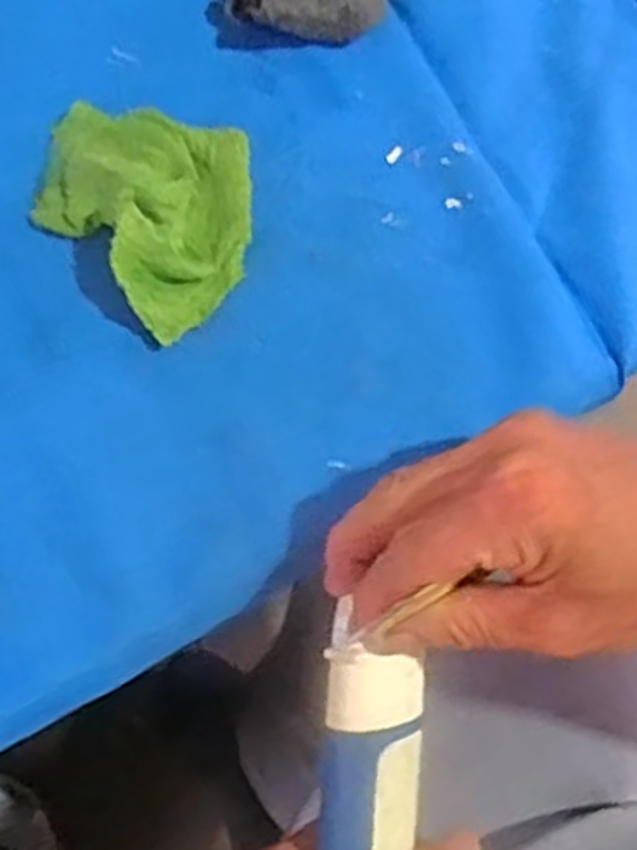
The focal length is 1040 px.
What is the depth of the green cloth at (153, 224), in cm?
42.4
